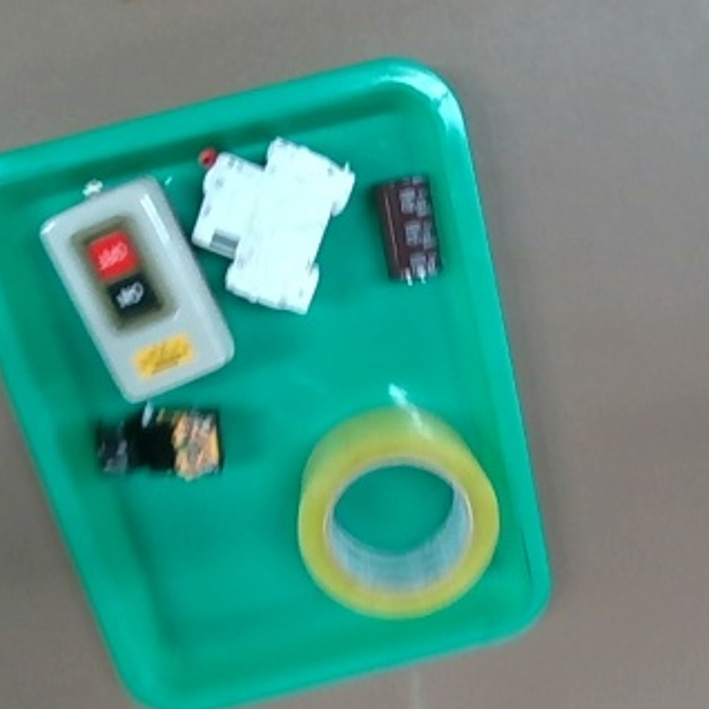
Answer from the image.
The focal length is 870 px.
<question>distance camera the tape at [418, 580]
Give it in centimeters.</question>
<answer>about 50.0 centimeters</answer>
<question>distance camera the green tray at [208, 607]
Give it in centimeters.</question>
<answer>about 53.6 centimeters</answer>
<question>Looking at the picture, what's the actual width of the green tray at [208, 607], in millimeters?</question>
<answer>about 262 millimeters</answer>
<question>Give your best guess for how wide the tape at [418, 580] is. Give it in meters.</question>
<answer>about 0.109 meters</answer>
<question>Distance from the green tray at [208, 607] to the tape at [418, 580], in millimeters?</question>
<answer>about 135 millimeters</answer>
